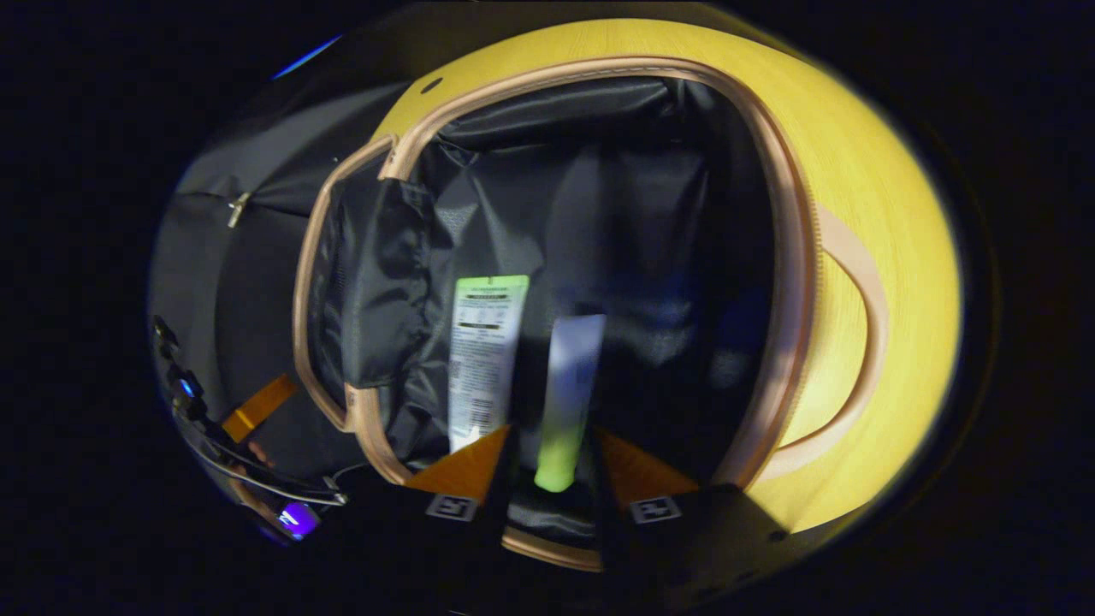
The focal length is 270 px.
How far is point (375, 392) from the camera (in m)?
0.165
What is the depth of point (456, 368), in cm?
16.2
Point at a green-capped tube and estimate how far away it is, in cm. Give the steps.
Position in the image: (568, 403)
Opposite edges: (545, 398), (589, 406)
Size in pixels = √((589 − 545)² + (406 − 398)²) = 45 px
Physical size ≈ 2.1 cm
Depth = focal length × physical size ÷ size in pixels = 270 × 2.1 ÷ 45 = 12.6 cm
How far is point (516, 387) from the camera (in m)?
0.156
